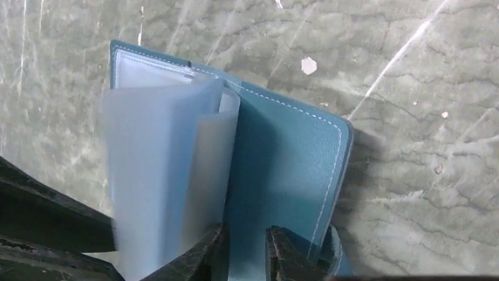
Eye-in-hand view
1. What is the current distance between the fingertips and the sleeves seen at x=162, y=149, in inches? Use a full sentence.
Right now, the sleeves seen at x=162, y=149 is 2.1 inches from the gripper tips.
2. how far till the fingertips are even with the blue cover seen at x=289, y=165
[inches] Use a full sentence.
The axial distance from the jaws to the blue cover seen at x=289, y=165 is 0.5 inches.
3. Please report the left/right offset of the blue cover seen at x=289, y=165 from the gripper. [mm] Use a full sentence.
I need to move sideways to line up with the blue cover seen at x=289, y=165, and the move is 14 millimeters right.
